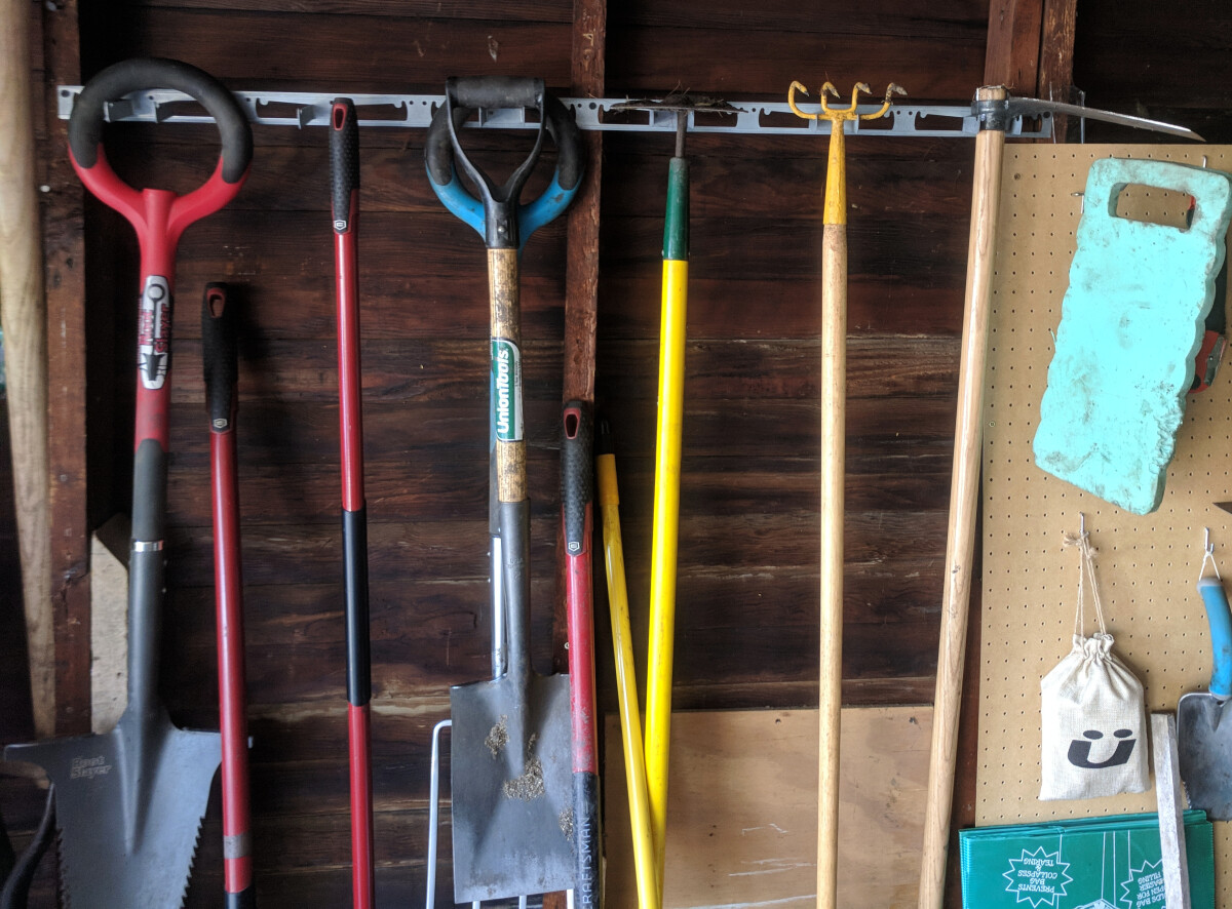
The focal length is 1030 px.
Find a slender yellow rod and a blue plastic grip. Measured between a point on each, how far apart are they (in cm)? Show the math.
Slender yellow rod: at (665, 554), depth: about 127.5 cm
Blue plastic grip: at (525, 212), depth: about 121.6 cm
Offset across the image: about 44.3 cm
Depth offset = 127.5 - 121.6 = 5.9 cm
Total distance = sqrt(offset across the image^2 + depth offset^2) = sqrt(44.3^2 + 5.9^2) = 44.7 cm
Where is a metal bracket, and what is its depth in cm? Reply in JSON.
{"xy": [581, 108], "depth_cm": 123.2}
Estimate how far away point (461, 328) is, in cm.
132.9
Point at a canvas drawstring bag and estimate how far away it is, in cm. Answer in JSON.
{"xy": [1091, 710], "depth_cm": 137.3}
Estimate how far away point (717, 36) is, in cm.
131.6
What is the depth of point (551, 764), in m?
1.28
